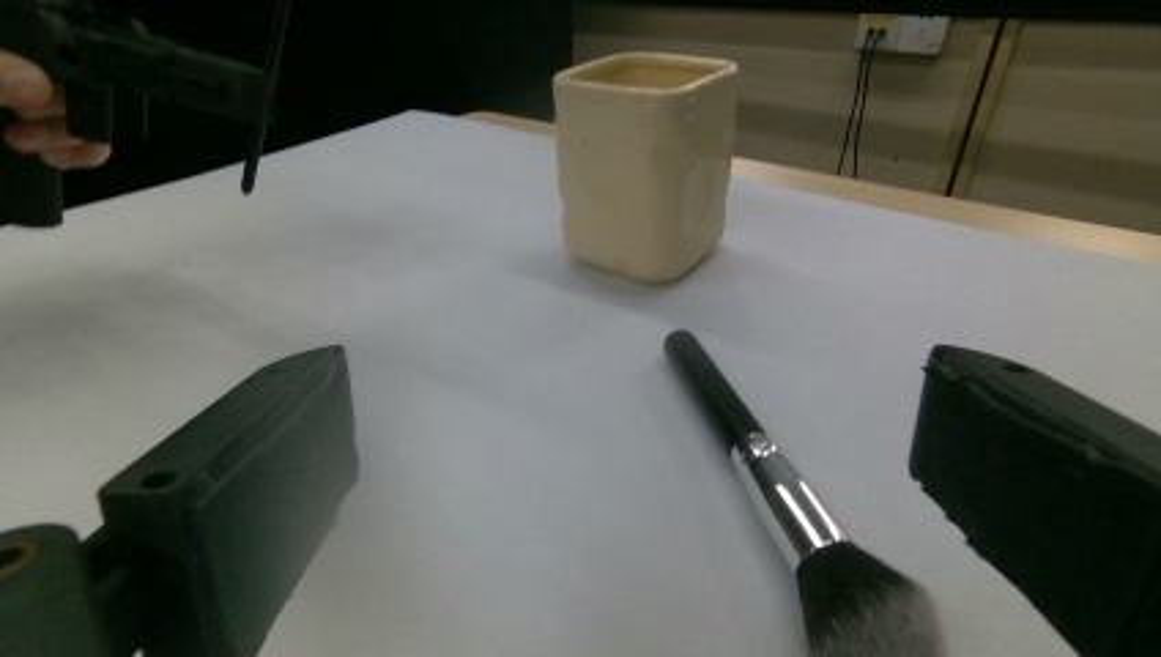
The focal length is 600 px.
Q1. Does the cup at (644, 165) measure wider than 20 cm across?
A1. no

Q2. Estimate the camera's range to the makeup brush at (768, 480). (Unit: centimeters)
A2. Estimated at 20.1 cm.

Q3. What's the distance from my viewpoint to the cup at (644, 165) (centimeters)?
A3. I'd say 29.6 cm.

